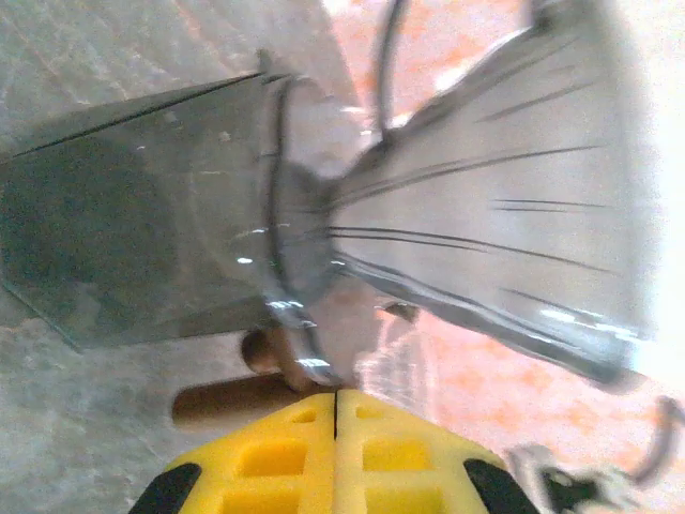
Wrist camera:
The additional distance from the camera to the spot at pixel (25, 191), beyond the grey dripper at (503, 214), is 0.034 m.
distance from the grey dripper at (503, 214) to the spot at pixel (394, 431) is roughly 0.049 m
Looking through the camera, the dark vessel at (139, 236) is about 0.118 m away.
In this image, the depth of the spot at pixel (394, 431) is roughly 0.072 m.
In camera coordinates, the spot at pixel (84, 418) has a depth of 0.155 m.
From the camera's viewpoint, the closer of the spot at pixel (589, 246) and the spot at pixel (67, 142) is the spot at pixel (589, 246).
